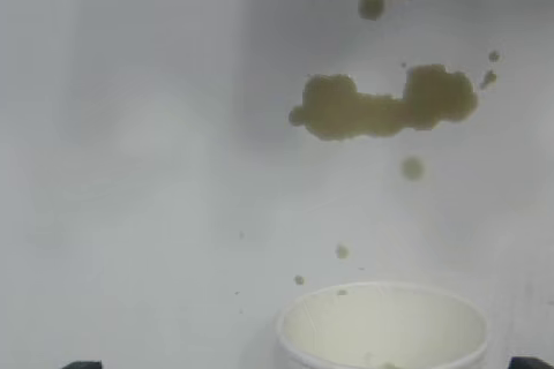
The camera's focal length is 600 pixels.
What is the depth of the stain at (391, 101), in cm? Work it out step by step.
True size ≈ 8.3 cm
Edge pixels: (291, 111), (476, 94)
Apparent size = √((476 - 291)² + (111 - 94)²) = 186 px
Depth = focal length × true size / apparent size = 600 × 8.3 / 186 = 26.8 cm
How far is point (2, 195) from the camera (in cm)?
34.4
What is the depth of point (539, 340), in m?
0.272
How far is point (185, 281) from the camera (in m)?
0.318
